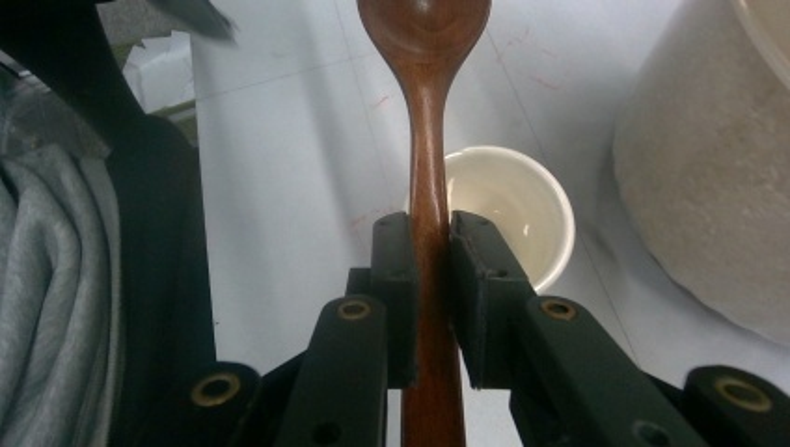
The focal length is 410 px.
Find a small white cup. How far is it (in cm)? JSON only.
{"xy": [503, 189], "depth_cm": 17.5}
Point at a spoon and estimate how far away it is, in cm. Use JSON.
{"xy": [423, 32], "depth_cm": 10.7}
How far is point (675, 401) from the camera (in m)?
0.06
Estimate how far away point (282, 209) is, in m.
0.23
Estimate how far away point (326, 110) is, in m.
0.26
